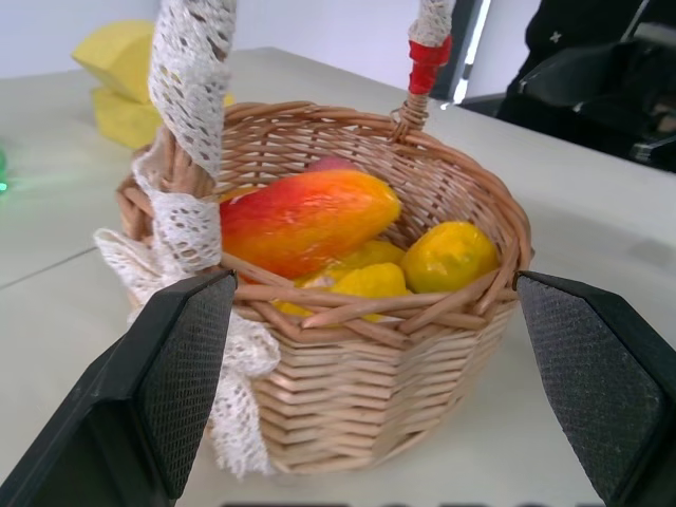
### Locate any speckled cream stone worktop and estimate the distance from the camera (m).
I don't see the speckled cream stone worktop anywhere in the frame.

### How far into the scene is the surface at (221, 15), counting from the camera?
0.095 metres

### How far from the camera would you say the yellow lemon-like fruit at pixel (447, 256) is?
0.210 metres

